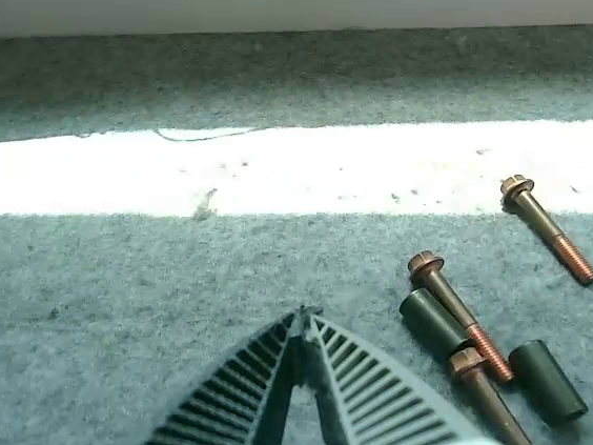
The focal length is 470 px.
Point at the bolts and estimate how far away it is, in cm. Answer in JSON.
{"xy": [548, 226], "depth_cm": 26.5}
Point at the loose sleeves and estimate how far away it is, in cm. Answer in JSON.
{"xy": [434, 321], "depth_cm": 22.2}
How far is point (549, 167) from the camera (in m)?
0.310
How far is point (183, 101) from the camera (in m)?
0.361
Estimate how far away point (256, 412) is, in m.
0.088
